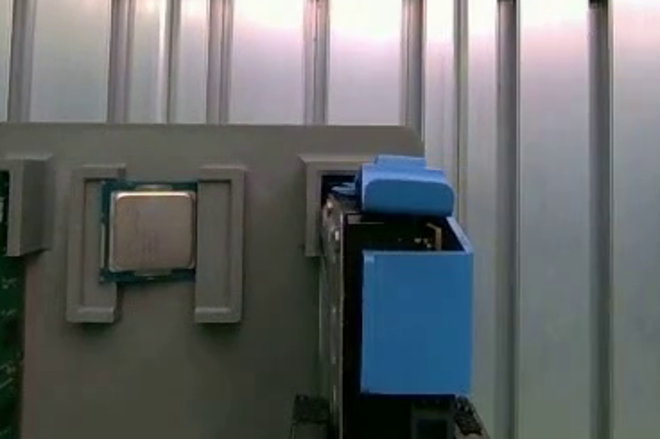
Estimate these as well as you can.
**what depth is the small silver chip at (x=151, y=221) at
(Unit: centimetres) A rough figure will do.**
around 27 cm

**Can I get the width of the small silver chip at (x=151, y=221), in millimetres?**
around 30 mm

